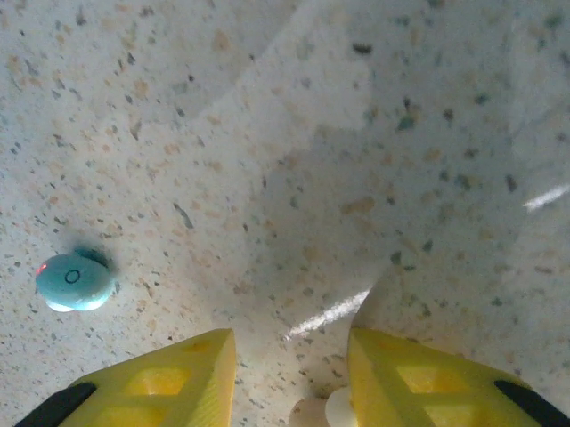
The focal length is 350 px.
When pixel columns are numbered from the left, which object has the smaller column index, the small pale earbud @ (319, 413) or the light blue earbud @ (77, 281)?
The light blue earbud.

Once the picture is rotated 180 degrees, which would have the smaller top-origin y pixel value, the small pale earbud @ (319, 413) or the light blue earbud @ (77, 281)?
The small pale earbud.

